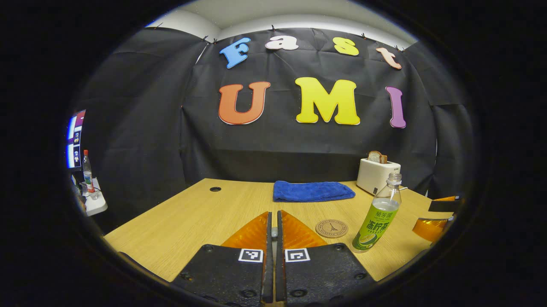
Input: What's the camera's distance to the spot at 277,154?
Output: around 26.3 inches
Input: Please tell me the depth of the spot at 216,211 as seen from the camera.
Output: around 15.2 inches
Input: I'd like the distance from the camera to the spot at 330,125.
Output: around 24.5 inches
